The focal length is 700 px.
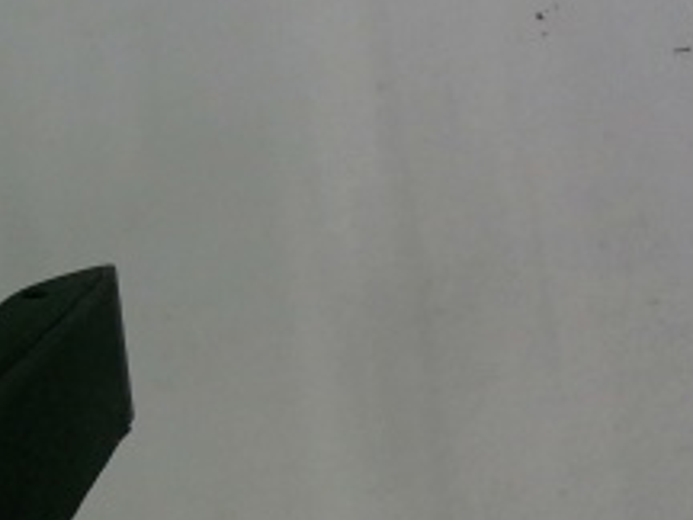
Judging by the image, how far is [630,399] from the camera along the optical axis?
0.609 feet

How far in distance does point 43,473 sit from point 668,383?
0.532ft

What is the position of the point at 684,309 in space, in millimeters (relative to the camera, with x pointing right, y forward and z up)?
(93, 186, -14)

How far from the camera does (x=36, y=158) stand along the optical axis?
0.211 metres

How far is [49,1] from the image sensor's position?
0.215 metres

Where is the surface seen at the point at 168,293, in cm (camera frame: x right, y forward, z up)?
(-5.1, 20.3, -1.0)

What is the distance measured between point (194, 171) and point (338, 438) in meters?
0.087

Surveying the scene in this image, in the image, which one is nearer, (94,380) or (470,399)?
(94,380)

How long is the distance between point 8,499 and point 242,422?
0.130 meters

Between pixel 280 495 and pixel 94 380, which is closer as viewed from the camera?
pixel 94 380

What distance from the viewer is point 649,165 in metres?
0.191

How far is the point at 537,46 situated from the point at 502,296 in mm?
73

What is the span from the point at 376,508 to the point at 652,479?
0.075 m

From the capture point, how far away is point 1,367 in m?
0.072

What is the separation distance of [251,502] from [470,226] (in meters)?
0.098

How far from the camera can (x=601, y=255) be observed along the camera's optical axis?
0.624ft

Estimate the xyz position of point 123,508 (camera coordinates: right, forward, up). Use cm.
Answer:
(-6.2, 19.9, -7.0)

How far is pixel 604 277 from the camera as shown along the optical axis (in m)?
0.189

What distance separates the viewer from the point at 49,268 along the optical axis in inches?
8.19

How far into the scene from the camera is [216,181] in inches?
8.05
